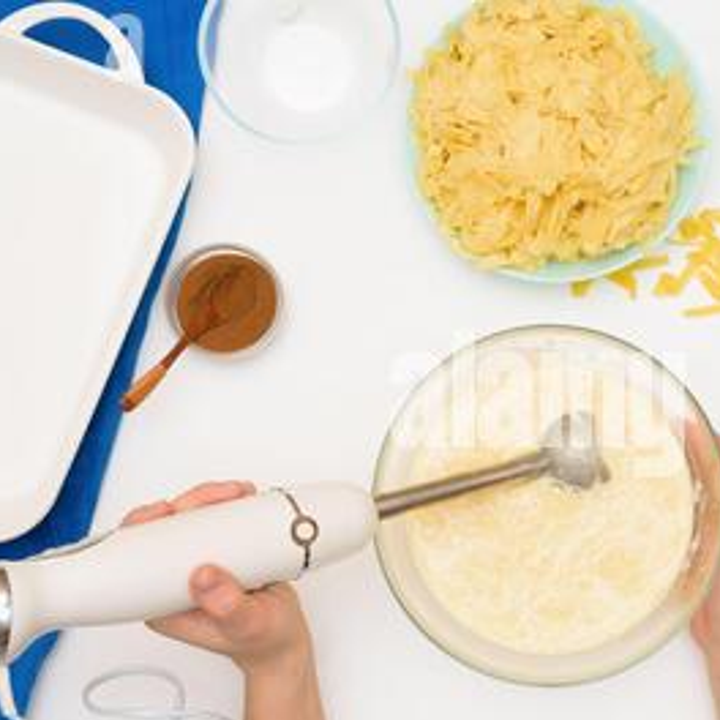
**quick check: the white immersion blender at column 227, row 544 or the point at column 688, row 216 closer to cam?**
The white immersion blender at column 227, row 544

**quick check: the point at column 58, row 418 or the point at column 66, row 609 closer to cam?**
The point at column 66, row 609

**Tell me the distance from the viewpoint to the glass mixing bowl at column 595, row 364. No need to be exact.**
~46 inches

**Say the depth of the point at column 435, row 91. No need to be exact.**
~47 inches

